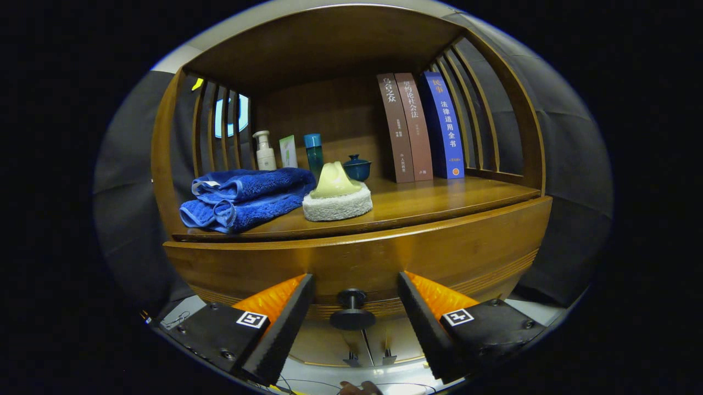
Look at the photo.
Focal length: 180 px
- What is the depth value of the blue lidded pot at (357,167)? Measure in inches.
- Depth: 14.0 inches.
- Need the farther of point (456,166) and the countertop at (439,203) from the camera.
- Point (456,166), it's more distant.
- What depth would a depth sensor at the camera report for point (418,182)? Measure in inches.
- Approximately 11.8 inches.
- At what distance from the camera does point (455,105) appear? Measure in inches.
- Maybe 11.3 inches.
